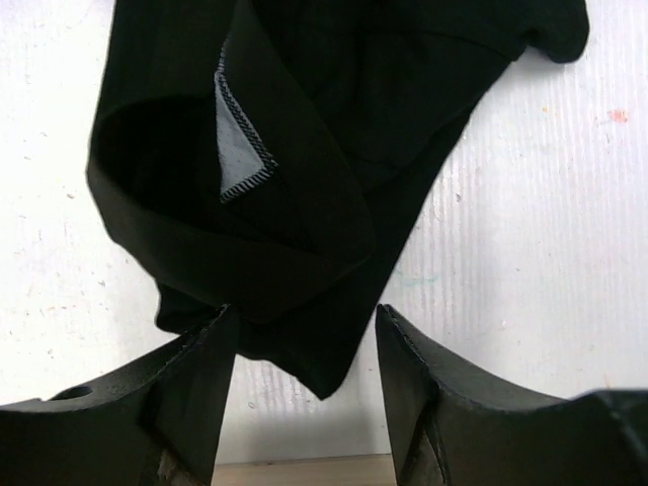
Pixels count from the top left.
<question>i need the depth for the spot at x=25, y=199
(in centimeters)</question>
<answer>18.6 centimeters</answer>
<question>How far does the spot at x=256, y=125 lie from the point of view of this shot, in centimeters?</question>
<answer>16.5 centimeters</answer>
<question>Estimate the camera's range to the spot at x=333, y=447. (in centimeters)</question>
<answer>19.2 centimeters</answer>
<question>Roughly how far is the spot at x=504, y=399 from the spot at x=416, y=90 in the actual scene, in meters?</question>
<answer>0.120 meters</answer>
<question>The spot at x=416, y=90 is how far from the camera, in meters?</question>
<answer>0.151 meters</answer>
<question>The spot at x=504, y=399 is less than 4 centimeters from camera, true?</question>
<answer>nope</answer>
